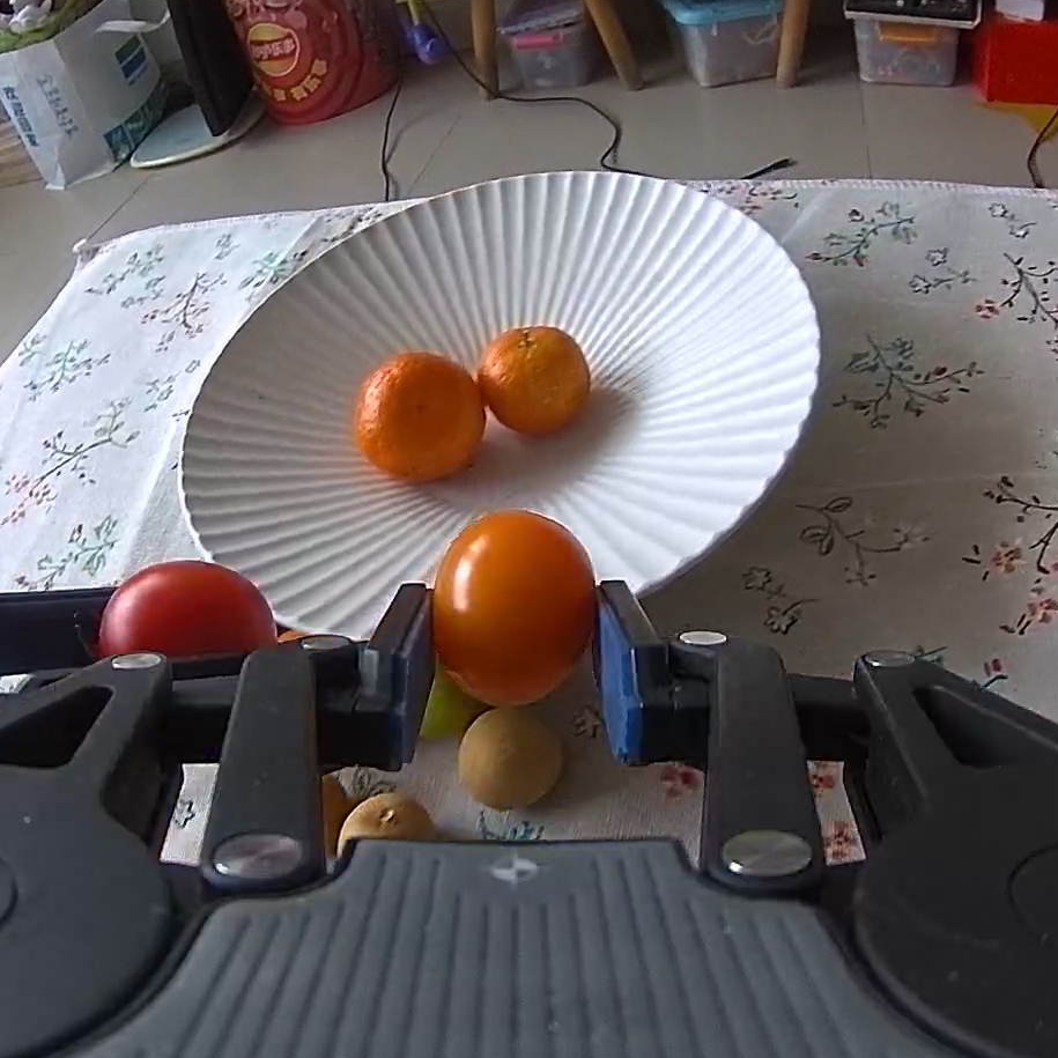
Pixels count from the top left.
If someone at the camera is told to take the rightmost of the two, which do they pick, the amber tomato at <515, 586> or the red tomato at <174, 607>? The amber tomato
Turn the photo upside down with a half-turn. Is the red tomato at <174, 607> then to the left or right of the small orange at <417, 419>? Right
Is the horizontal gap from the white ribbed bowl at <688, 310> to the left edge bigger than half the image width? Yes
